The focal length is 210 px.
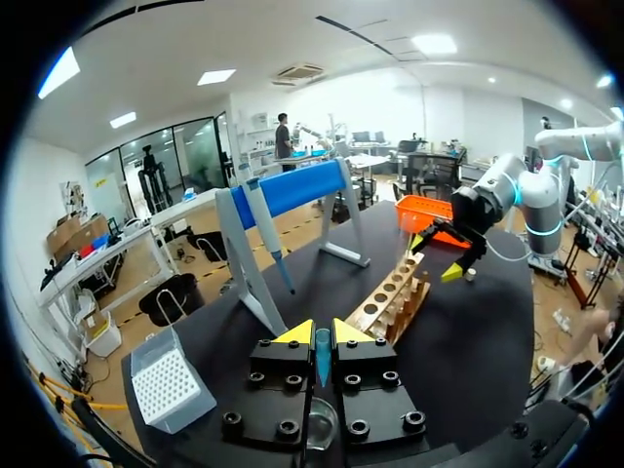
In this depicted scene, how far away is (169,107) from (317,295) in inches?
207.81

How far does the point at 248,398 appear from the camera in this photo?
0.181 ft

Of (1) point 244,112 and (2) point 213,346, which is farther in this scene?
(1) point 244,112

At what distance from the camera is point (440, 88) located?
10.791 feet

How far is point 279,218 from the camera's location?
9.691 feet

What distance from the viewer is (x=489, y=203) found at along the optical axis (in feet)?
0.99

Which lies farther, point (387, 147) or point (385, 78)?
point (387, 147)

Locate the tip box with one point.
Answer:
(168, 383)

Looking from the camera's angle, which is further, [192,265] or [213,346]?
[192,265]

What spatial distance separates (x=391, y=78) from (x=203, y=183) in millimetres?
5570

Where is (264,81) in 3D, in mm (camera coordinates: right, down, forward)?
(-1241, -3529, 3333)

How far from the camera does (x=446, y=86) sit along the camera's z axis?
3.15 m

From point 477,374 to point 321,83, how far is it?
17.775 ft

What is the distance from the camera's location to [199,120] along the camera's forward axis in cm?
416.8

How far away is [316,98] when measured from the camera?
15.726ft

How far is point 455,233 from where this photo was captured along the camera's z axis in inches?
13.74

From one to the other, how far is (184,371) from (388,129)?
19.921 feet

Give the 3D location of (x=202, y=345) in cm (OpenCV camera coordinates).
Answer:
(-24.8, 21.1, 34.0)
